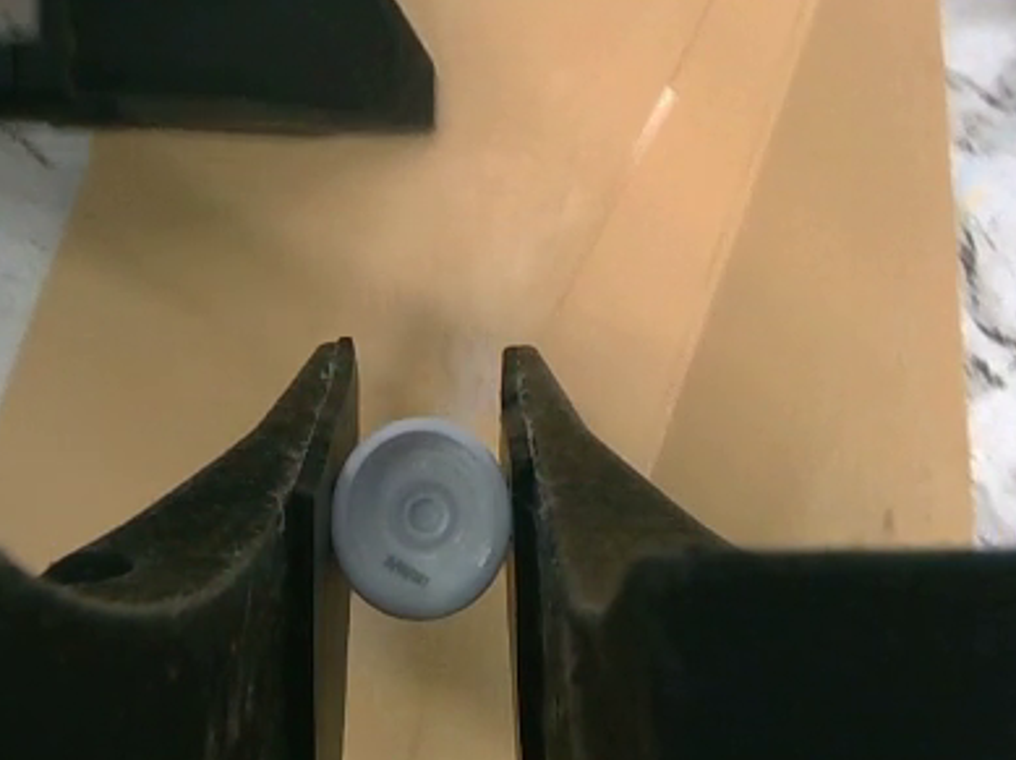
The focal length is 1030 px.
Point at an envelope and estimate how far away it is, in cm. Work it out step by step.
Pixel: (675, 186)
Edges: (116, 133), (965, 440)
Span in pixels = sqrt((965 - 116)**2 + (440 - 133)**2) = 903 px
Physical span ~ 16.1 cm
Depth = focal length * physical span / span in pixels = 1030 * 16.1 / 903 = 18.4 cm
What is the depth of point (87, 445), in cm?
17.6
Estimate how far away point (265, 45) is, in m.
0.14
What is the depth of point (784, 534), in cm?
18.2
